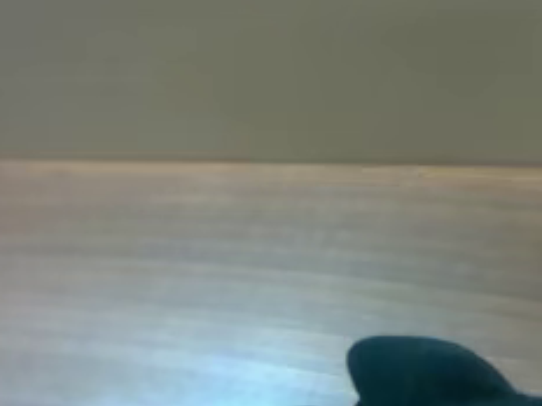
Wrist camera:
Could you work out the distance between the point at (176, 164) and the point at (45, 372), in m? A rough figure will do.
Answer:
They're about 0.20 m apart.
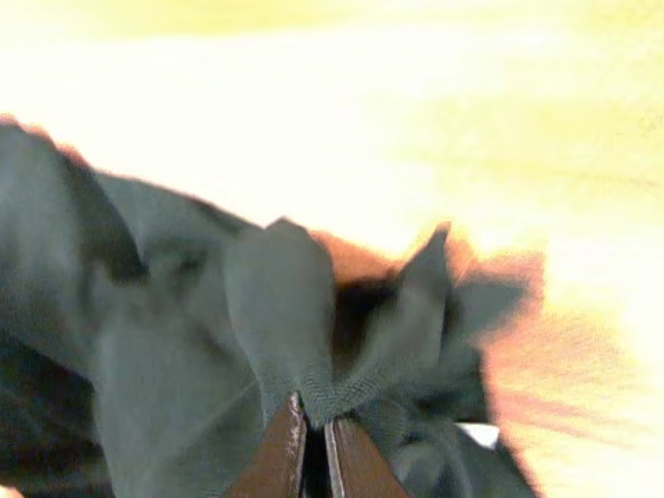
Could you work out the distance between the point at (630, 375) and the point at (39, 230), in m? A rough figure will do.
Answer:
They're about 0.36 m apart.
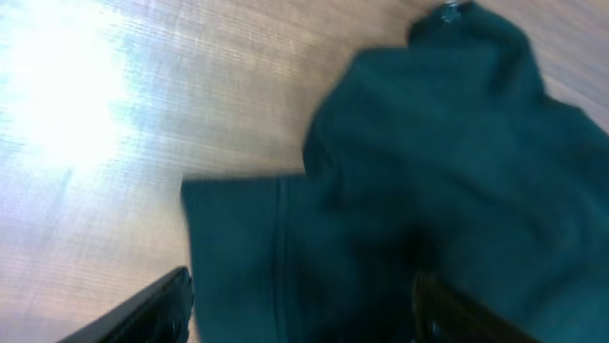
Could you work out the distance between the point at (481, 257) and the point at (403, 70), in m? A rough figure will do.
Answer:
They're about 0.18 m apart.
